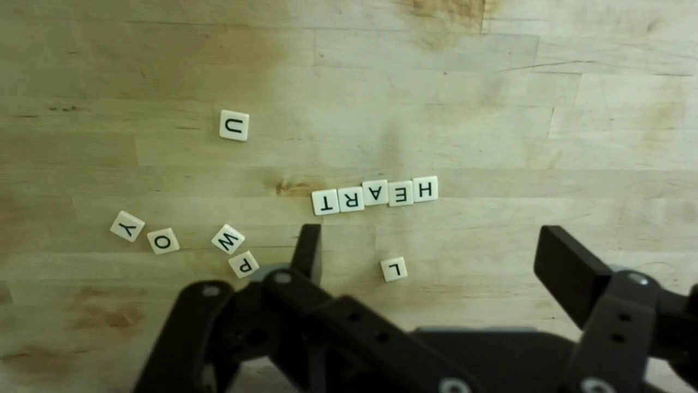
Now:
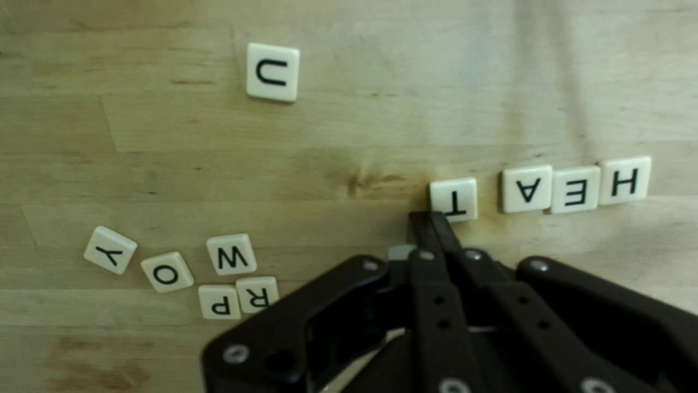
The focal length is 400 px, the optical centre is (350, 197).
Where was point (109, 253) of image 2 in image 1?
[127, 228]
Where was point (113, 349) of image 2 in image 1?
[119, 295]
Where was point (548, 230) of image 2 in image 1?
[389, 216]
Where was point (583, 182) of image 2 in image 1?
[404, 189]
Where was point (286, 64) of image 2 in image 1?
[241, 121]
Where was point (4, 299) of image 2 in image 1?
[47, 260]
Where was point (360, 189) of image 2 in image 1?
[283, 191]
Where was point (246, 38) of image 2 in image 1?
[220, 107]
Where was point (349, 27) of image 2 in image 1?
[276, 104]
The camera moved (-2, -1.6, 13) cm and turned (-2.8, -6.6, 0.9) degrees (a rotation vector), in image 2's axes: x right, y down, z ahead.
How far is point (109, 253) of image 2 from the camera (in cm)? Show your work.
Match in image 1: (127, 228)
Lens distortion: small
Corrected for the turn = (127, 228) rotated by (2.8, 6.6, -0.9) degrees = (185, 210)
Shift in x = 185 - 109 = 76 px
Pixels from centre = 185 - 350 = -165 px
Depth = (focal length · move right - pixels from centre · move ahead) / shift = (400 · (-2) - (-165) · 13) / 76 = (-800 - (-2145)) / 76 = 1345 / 76 = 17.7 cm
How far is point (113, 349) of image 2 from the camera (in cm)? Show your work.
Match in image 1: (119, 295)
Lens distortion: small
Corrected for the turn = (119, 295) rotated by (2.8, 6.6, -0.9) degrees = (180, 273)
Shift in y = 273 - 349 = -76 px
Pixels from centre = 273 - 197 = 76 px
Depth = (focal length · move down - pixels from centre · move ahead) / shift = (400 · (-1.6) - 76 · 13) / (-76) = (-640 - 988) / (-76) = -1628 / (-76) = 21.4 cm
